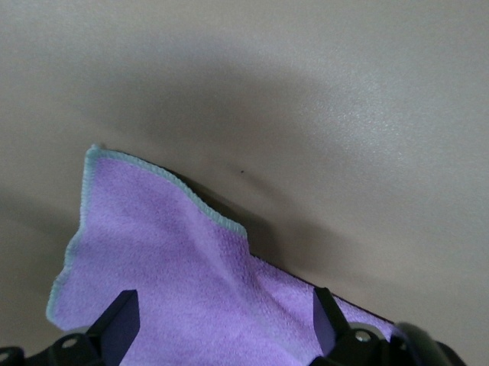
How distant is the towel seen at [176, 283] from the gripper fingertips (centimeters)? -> 3.7 centimeters from the fingertips.
